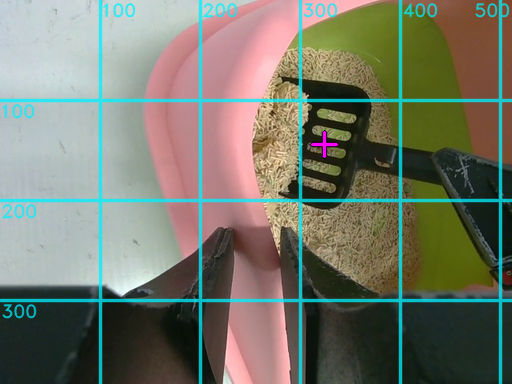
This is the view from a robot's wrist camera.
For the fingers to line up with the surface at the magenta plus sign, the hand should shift 5.6 cm right.
